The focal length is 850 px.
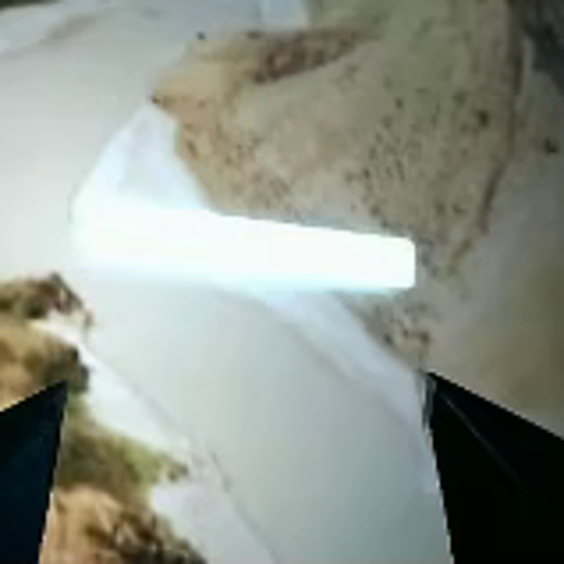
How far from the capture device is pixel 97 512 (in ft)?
1.39

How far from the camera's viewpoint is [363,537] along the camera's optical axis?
0.50 metres

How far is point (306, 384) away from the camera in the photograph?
0.49 metres

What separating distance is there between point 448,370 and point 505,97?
0.19 metres

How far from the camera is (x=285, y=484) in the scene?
479mm

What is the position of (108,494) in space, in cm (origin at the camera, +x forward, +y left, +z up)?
(42.8, 8.8, -10.8)

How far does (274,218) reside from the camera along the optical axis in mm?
489

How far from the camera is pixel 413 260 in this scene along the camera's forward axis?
526mm

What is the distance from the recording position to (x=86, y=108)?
0.45 metres

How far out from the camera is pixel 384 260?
0.52m

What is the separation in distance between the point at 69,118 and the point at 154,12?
8.0cm

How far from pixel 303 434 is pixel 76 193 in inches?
7.27

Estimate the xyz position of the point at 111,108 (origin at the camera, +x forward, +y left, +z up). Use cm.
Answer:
(45.4, 9.1, 9.4)

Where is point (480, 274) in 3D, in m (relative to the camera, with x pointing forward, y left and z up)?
(0.545, -0.125, 0.004)

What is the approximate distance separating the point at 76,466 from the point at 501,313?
28.3 cm

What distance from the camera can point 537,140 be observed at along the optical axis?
1.885 feet

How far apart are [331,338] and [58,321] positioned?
159 millimetres

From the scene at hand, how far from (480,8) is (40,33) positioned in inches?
11.48
